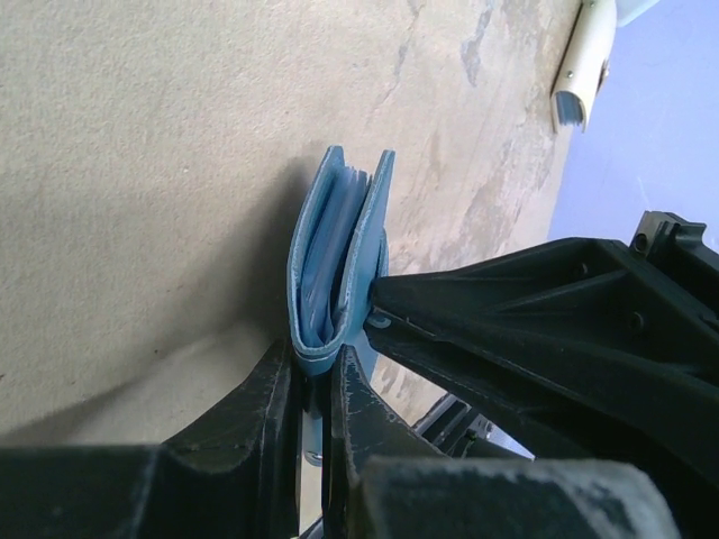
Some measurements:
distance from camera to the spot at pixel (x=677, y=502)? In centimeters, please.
The depth is 12.7cm.
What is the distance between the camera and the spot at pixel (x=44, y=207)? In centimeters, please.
It's roughly 10.2cm from the lens.
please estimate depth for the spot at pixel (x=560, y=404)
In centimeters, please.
Roughly 14.6cm from the viewpoint.
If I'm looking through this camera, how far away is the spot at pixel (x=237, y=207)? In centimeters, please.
I'd say 15.0cm.
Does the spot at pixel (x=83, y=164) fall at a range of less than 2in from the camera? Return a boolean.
false
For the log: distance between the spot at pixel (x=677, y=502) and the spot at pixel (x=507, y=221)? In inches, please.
My estimate is 12.8in.
